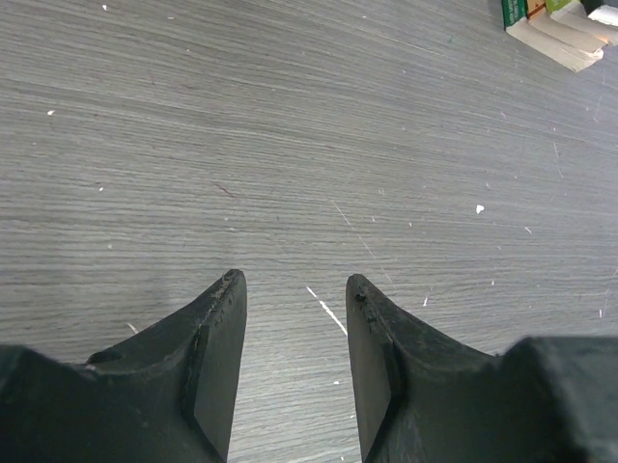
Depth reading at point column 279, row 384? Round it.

It's roughly 24 centimetres from the lens.

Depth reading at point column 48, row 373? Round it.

It's roughly 4 centimetres from the lens.

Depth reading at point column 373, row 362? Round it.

It's roughly 9 centimetres from the lens.

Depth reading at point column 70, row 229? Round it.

It's roughly 20 centimetres from the lens.

